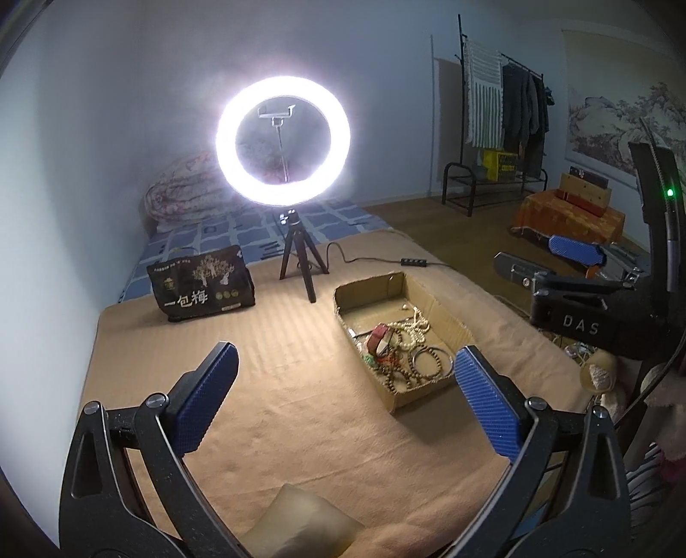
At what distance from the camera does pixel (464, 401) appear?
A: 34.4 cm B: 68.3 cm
A
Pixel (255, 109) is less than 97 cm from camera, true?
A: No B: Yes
B
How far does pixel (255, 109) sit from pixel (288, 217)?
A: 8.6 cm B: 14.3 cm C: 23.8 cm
C
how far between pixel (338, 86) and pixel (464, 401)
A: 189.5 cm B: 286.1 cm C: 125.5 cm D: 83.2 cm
A
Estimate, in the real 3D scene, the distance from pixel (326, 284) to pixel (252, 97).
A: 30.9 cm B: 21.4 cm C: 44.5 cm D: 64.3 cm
C
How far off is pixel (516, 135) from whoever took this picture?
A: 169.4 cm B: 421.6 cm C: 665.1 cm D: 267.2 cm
A
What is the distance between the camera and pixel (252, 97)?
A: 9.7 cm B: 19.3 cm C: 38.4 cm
C
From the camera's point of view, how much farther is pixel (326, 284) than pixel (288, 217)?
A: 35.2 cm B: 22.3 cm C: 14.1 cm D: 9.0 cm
D
